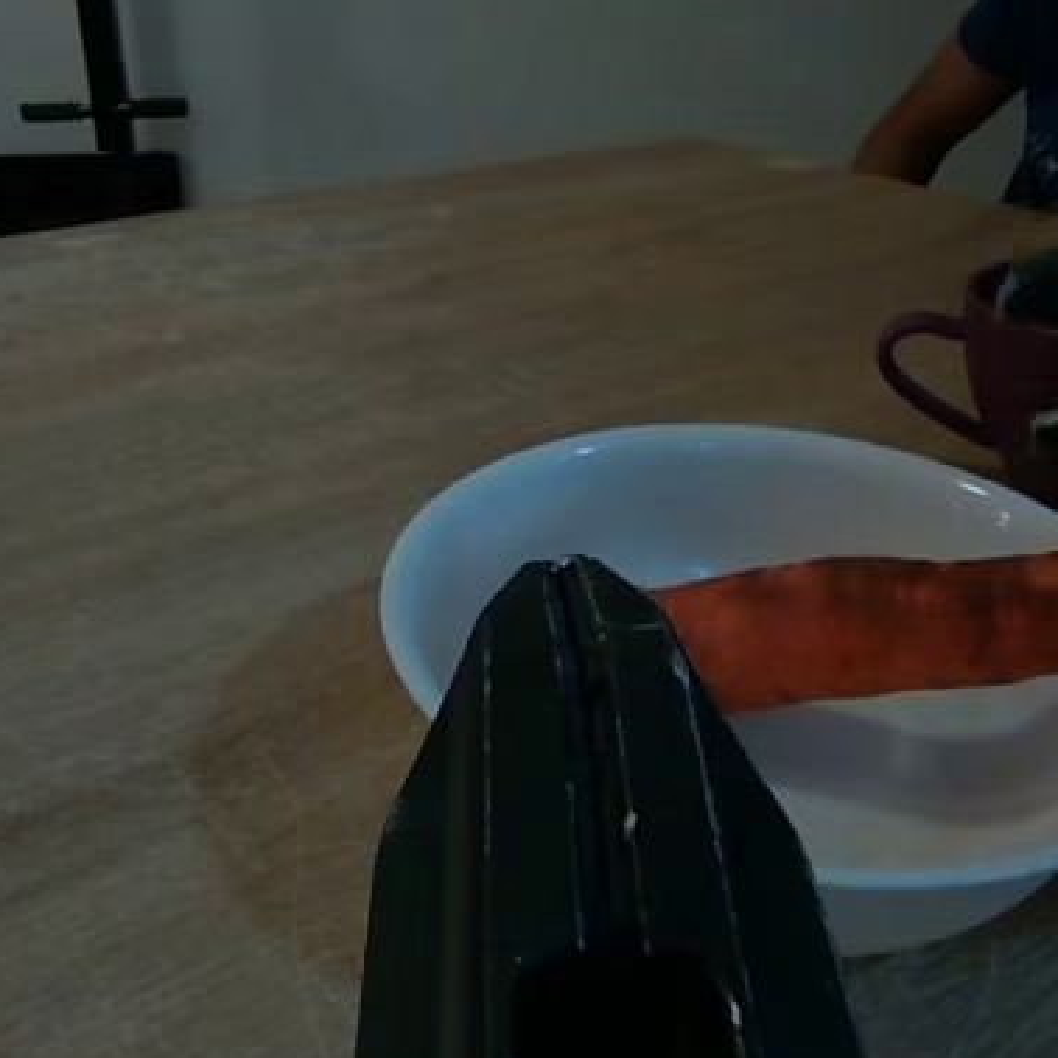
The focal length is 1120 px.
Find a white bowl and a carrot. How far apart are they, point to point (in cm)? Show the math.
White bowl: at (939, 807), depth ≈ 23.4 cm
Carrot: at (832, 625), depth ≈ 22.3 cm
Offset in the image plane ≈ 4.8 cm
Depth offset = 23.4 − 22.3 = 1.1 cm
Straight-line distance = √(offset in the image plane² + depth offset²) = √(4.8² + 1.1²) = 4.9 cm
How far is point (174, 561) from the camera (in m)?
0.330
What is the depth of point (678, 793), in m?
0.072
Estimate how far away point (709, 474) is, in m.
0.293
